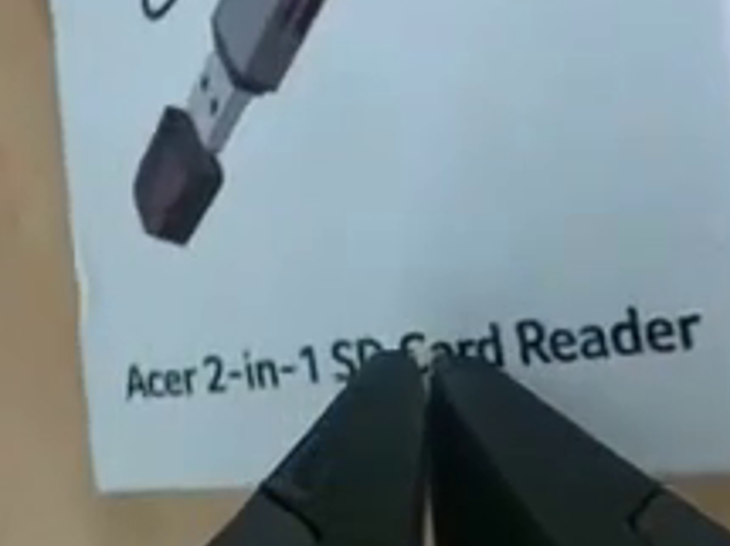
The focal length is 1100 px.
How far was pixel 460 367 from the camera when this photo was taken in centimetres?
10.2

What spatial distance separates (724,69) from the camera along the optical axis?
0.100 metres

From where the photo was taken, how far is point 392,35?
117 mm

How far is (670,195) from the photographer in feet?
0.334

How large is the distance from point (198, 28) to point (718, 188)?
0.065m

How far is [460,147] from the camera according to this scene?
0.113m

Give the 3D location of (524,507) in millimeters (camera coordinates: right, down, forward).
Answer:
(11, 15, 75)

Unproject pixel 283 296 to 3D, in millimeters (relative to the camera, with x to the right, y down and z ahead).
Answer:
(-9, 3, 126)

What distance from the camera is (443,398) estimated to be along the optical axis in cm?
9.5

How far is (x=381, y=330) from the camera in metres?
0.119

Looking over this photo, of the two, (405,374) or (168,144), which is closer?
(405,374)

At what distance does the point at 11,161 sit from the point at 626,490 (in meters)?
0.119

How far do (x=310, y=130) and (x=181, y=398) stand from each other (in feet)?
0.121

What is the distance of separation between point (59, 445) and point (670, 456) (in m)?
0.092

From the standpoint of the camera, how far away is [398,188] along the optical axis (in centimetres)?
11.7

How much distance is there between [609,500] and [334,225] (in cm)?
5.5

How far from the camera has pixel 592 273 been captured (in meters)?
0.105

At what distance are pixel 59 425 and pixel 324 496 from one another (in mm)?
95

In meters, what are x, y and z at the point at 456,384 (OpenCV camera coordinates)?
(0.008, 0.010, 0.098)
